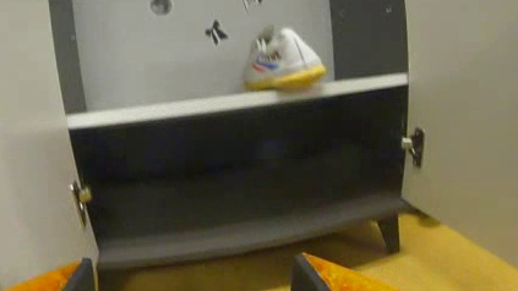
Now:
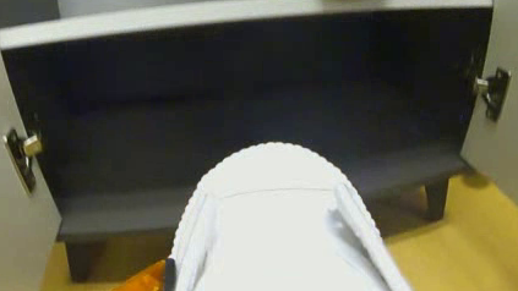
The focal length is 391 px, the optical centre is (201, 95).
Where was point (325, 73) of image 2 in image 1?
[293, 148]
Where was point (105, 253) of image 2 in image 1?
[128, 286]
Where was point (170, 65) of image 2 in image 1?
[172, 144]
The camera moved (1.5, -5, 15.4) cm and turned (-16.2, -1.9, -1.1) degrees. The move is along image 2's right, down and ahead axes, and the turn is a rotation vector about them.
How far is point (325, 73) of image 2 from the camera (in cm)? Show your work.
Match in image 1: (293, 148)
Lens distortion: too large to triangulate
Depth by eye ≈ 56.1 cm
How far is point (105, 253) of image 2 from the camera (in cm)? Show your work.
Match in image 1: (128, 286)
Lens distortion: too large to triangulate
Depth by eye ≈ 43.6 cm
